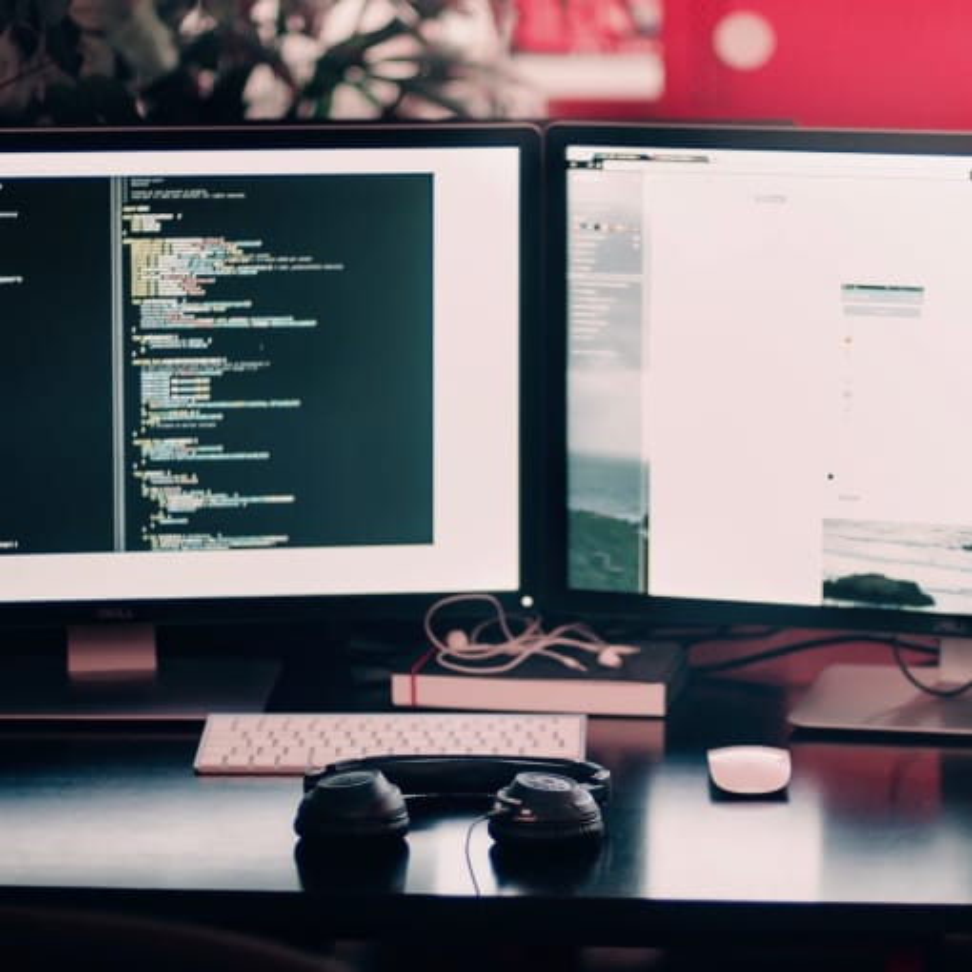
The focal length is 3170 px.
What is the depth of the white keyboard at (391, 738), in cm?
229.3
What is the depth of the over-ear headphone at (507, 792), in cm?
213.0
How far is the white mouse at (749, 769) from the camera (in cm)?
221.4
